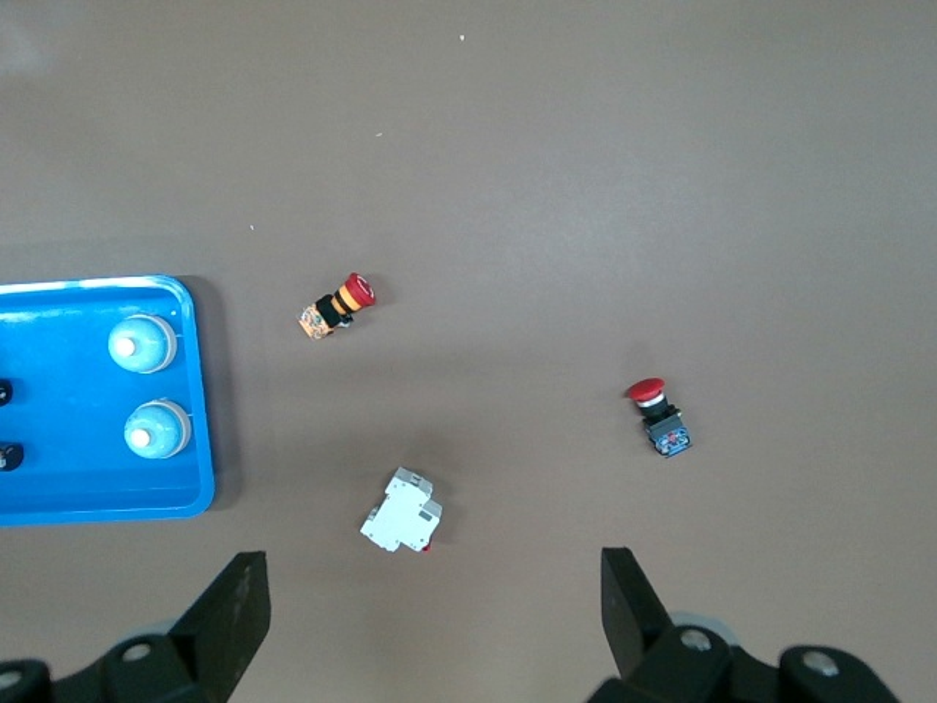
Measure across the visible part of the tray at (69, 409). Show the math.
Physical span ~ 26.3 cm
Edges: (96, 279), (107, 521)
Span in pixels = sqrt((107 - 96)**2 + (521 - 279)**2) = 242 px
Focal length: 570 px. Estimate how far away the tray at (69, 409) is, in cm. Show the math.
Depth = focal length * physical span / span in pixels = 570 * 26.3 / 242 = 61.9 cm
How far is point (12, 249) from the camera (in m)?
0.615
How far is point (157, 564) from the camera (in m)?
0.654
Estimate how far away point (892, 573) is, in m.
0.614
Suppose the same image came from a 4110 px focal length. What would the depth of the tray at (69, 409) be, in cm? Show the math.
Depth = focal length * physical span / span in pixels = 4110 * 26.3 / 242 = 446.7 cm
